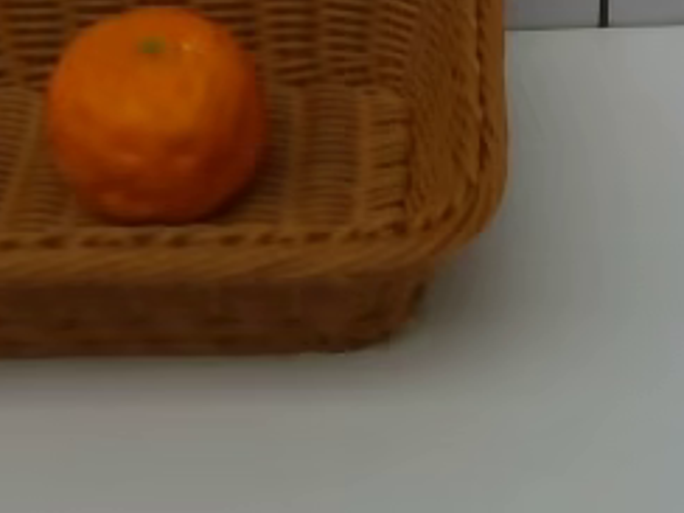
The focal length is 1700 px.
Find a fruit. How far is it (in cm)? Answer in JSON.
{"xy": [158, 105], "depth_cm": 55.0}
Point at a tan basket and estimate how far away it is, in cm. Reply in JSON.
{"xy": [368, 9], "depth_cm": 62.8}
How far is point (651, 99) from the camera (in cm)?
63.9
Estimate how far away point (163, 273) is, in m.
0.49
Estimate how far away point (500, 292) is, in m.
0.57
